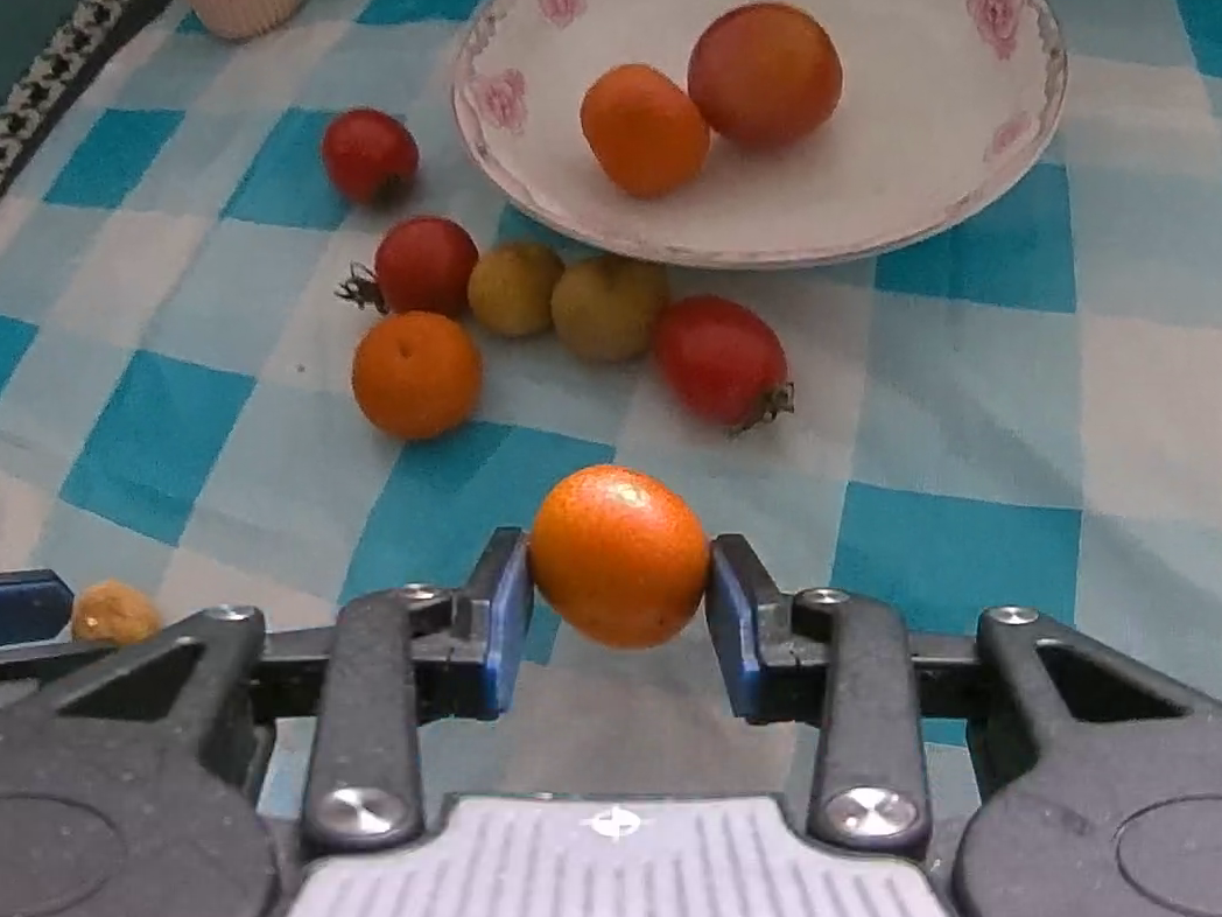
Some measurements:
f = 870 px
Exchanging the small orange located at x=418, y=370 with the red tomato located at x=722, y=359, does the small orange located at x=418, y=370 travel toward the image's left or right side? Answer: right
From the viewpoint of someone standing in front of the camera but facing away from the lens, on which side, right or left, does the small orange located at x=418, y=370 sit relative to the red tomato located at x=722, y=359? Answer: left
